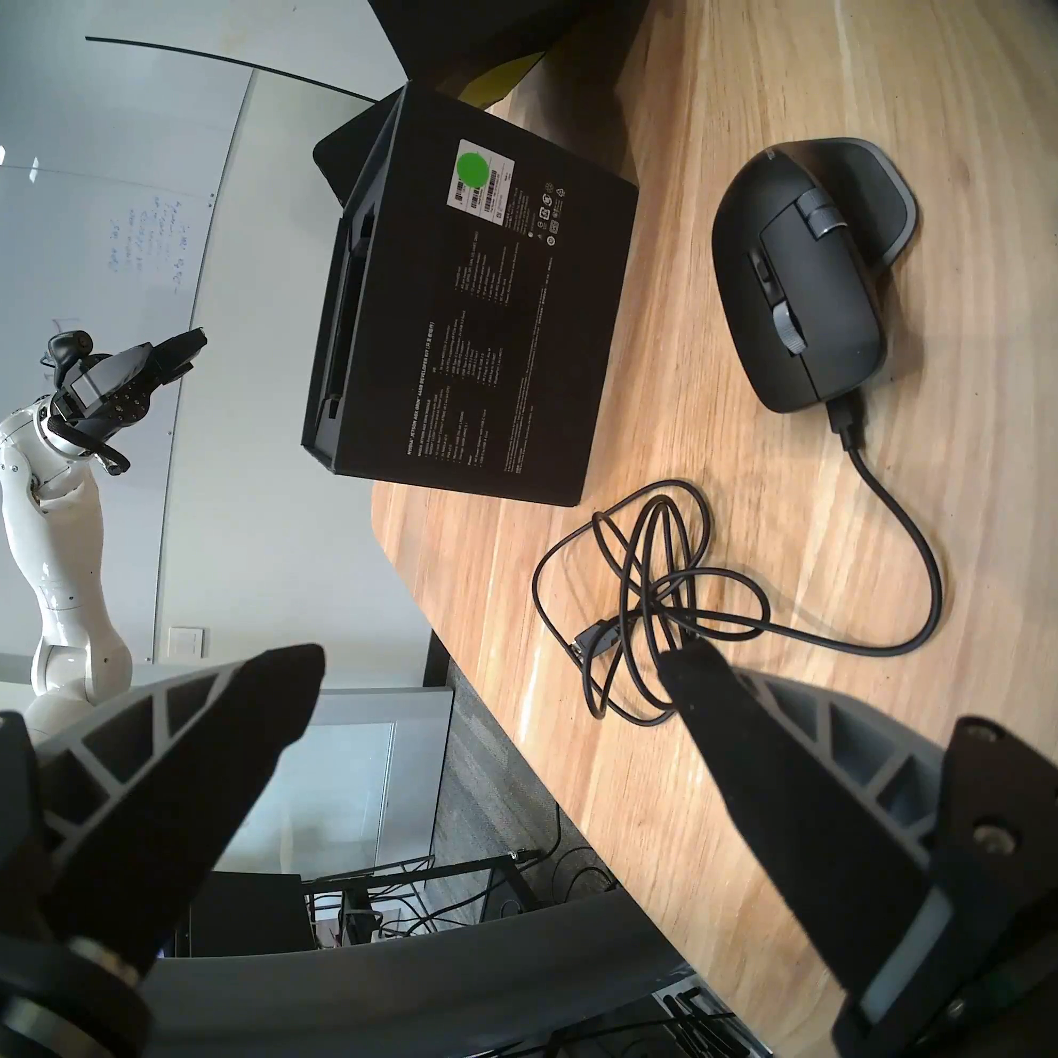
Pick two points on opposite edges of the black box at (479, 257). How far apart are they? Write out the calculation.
True span ≈ 20.7 cm
Opposite edges: (435, 488), (505, 123)
Apparent span = √((505 - 435)² + (488 - 123)²) = 372 px
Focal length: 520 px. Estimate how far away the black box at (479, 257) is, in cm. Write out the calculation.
Depth = focal length · true span / apparent span = 520 · 20.7 / 372 = 28.9 cm
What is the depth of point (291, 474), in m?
2.00
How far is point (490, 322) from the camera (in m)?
0.28
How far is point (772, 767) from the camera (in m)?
0.07
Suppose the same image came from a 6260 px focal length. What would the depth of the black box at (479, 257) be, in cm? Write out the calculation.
Depth = focal length · true span / apparent span = 6260 · 20.7 / 372 = 348.3 cm
